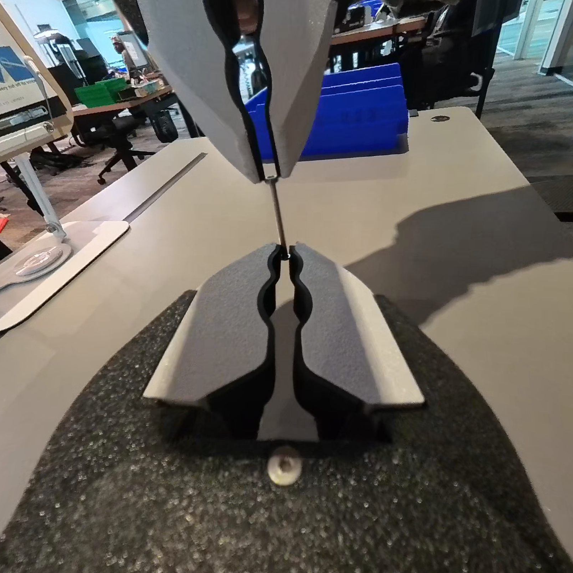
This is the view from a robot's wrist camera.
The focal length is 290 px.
Input: Please tell me the depth of point (197,306) as seen from the camera.
A) 8.9 centimeters B) 2.2 centimeters C) 1.1 centimeters D) 4.4 centimeters
Output: A
Input: Compared to point (6,468), how much farther from the lens is point (569,9)?
A) 496.5 centimeters B) 235.0 centimeters C) 111.2 centimeters
Output: B
Input: Is point (437,215) farther from the camera than point (250,12), or is it the other way around?
A) point (437,215) B) point (250,12)
Output: A
Input: Can you tell how far point (76,217) is from the camera?
A) 53.8 centimeters B) 12.2 centimeters C) 25.6 centimeters
Output: A
Input: Can you tell how far point (166,381) is from the camera?
A) 3.0 centimeters B) 10.3 centimeters C) 4.6 centimeters D) 6.9 centimeters
Output: D
